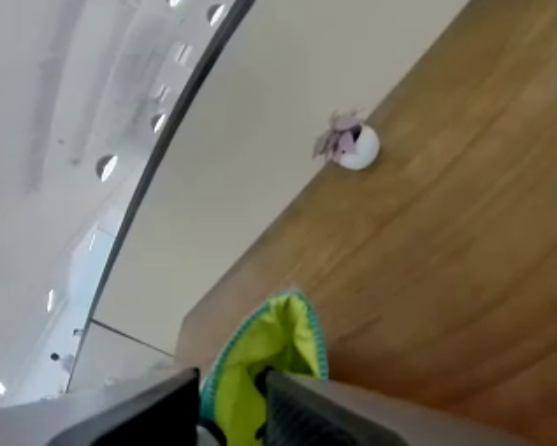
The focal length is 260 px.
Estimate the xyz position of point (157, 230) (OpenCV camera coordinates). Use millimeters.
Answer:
(-268, 16, 546)

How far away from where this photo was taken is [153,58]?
4208 millimetres

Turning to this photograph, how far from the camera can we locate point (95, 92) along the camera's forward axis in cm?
360.1

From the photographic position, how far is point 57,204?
3.778 meters

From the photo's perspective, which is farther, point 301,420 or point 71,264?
point 71,264

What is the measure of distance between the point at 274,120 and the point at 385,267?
0.296 m

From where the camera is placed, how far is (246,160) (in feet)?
1.534

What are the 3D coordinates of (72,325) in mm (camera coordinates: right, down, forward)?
(-4120, 2095, 4126)

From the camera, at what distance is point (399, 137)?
339 mm

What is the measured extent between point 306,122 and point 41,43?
3.946m

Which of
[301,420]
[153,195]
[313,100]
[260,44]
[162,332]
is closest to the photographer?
[301,420]

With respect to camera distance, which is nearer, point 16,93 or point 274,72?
point 274,72

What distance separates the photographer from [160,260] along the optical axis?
1.957 feet

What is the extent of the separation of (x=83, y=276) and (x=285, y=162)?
5.609m

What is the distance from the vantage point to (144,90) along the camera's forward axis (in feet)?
15.115

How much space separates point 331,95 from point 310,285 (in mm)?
298

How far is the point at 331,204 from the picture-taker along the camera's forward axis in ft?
1.309

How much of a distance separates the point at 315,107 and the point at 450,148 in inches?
9.05

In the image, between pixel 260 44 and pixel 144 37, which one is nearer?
pixel 260 44

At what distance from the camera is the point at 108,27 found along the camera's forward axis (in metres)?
2.928

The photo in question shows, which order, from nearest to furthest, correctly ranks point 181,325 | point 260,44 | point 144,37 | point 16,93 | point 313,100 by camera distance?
point 260,44
point 313,100
point 181,325
point 16,93
point 144,37

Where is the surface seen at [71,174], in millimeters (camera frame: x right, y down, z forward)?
(-3942, -1005, 4111)

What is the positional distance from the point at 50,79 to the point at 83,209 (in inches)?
103.56
